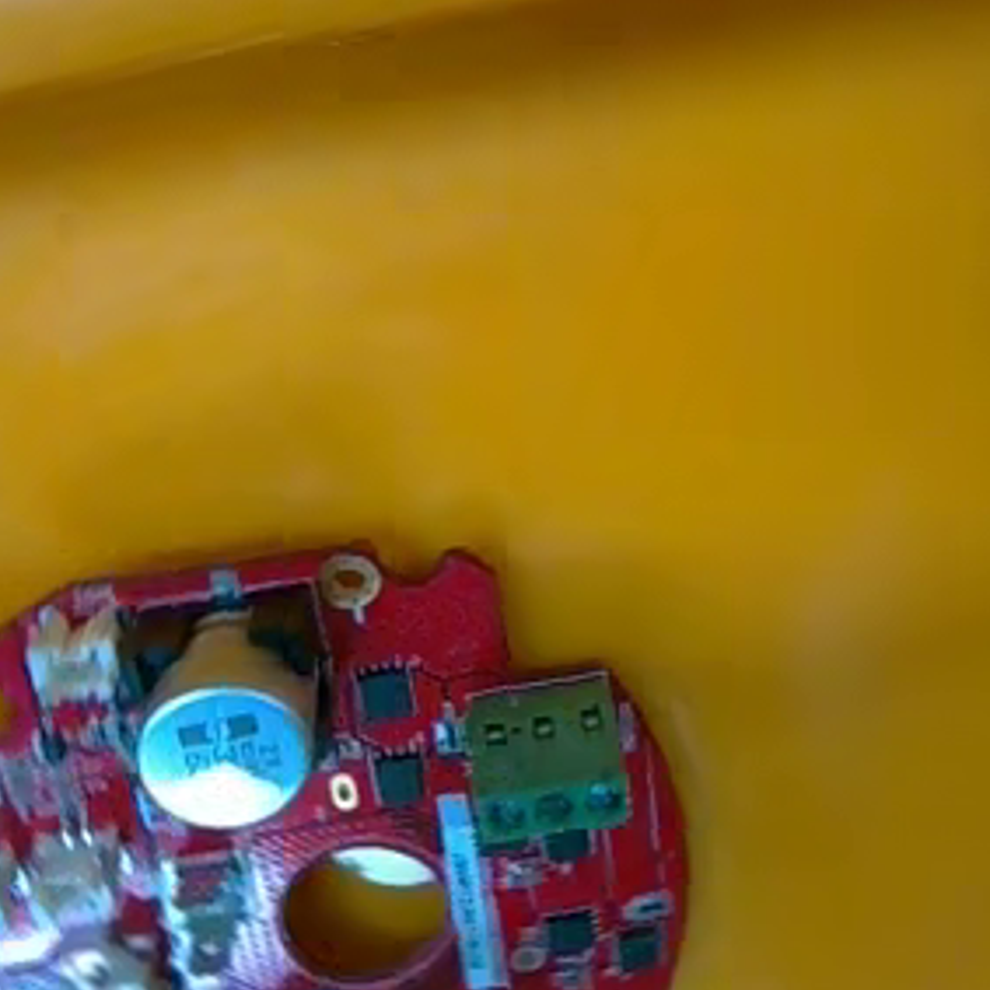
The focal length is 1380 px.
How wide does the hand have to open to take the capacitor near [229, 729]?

Around 0.016 meters across.

